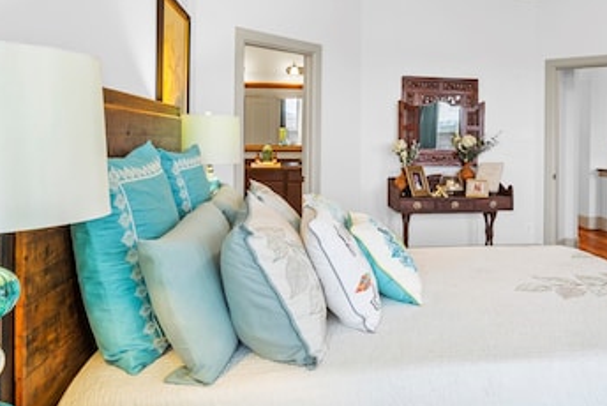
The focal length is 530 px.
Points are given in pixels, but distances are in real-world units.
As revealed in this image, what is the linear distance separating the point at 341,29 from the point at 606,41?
2362 millimetres

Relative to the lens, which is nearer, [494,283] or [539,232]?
[494,283]

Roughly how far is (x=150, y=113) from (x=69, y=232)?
84 centimetres

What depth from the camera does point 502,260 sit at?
8.17 ft

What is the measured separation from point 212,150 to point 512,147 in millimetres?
3067

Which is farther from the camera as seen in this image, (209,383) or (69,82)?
(209,383)

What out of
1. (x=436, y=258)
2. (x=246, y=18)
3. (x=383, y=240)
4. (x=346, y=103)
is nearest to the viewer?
(x=383, y=240)

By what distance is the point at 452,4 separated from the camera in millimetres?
4609

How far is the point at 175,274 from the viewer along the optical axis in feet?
4.57

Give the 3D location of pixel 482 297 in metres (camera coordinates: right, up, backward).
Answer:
(0.67, -0.35, -1.95)

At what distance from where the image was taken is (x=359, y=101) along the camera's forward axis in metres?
4.66

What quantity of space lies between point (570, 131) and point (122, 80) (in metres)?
4.78

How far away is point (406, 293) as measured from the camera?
76.2 inches

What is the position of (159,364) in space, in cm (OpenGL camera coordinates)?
(-35, -41, -151)

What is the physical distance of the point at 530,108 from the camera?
15.3 ft

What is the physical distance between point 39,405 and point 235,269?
0.50 metres

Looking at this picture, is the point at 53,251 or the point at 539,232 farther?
the point at 539,232

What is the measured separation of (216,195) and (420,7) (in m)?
3.18

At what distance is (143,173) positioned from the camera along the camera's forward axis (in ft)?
5.64

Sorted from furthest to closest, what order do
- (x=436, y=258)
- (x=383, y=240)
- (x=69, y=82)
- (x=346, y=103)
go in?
1. (x=346, y=103)
2. (x=436, y=258)
3. (x=383, y=240)
4. (x=69, y=82)

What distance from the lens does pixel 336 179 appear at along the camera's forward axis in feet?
15.0

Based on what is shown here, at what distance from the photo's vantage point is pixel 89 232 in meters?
1.44

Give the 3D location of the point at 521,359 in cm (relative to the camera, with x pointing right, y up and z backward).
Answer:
(59, -42, -140)
